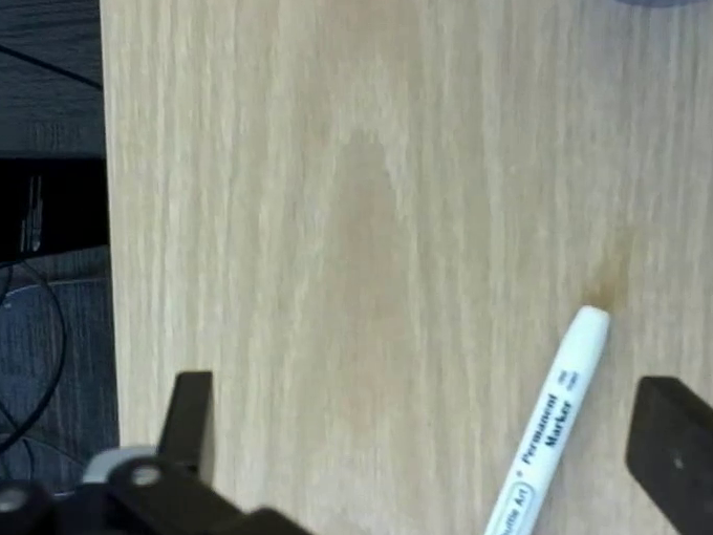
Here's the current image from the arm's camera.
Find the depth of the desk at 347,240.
25.0 cm

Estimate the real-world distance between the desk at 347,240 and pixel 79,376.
99.4 cm

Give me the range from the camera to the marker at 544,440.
23.3 cm

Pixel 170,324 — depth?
26.9 cm

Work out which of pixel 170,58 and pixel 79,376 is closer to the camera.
Pixel 170,58

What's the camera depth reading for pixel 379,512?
26.1 cm

